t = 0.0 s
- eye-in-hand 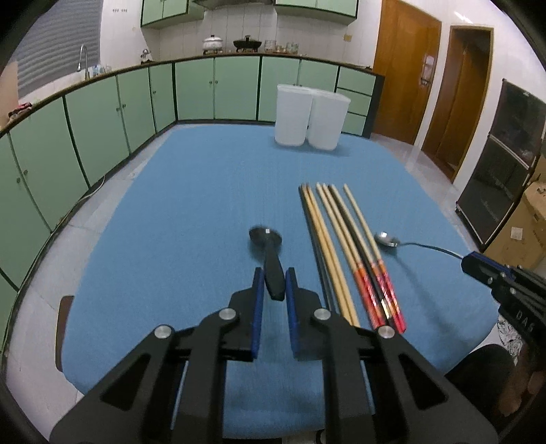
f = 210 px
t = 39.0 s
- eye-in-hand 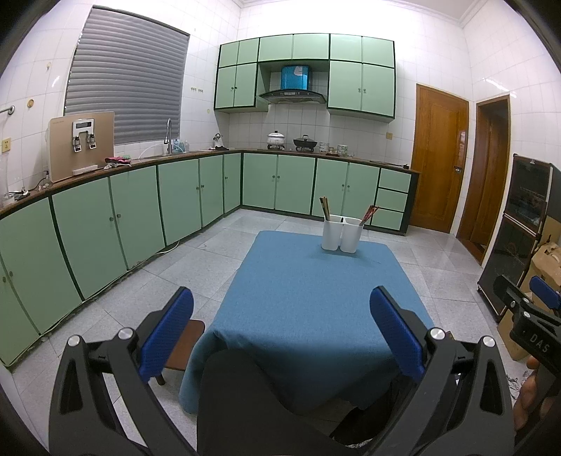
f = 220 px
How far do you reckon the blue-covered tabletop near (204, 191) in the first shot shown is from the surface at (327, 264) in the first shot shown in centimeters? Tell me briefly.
Somewhere around 20 cm.
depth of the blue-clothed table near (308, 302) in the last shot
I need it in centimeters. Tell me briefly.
It's about 55 cm away.
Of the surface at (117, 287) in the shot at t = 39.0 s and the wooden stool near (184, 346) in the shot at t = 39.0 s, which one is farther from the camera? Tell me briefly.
That's the surface at (117, 287) in the shot at t = 39.0 s.
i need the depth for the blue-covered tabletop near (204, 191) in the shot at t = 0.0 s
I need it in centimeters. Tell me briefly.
Roughly 29 cm.
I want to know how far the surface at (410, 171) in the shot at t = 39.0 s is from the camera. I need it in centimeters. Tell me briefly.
Depth: 204 cm.
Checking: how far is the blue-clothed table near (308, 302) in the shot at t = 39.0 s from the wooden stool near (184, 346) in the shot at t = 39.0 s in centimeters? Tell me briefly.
~50 cm
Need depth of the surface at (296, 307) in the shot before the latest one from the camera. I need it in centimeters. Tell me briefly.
Approximately 9 cm.
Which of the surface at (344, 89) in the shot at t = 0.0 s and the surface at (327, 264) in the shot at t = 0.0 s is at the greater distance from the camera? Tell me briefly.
The surface at (344, 89) in the shot at t = 0.0 s is further.
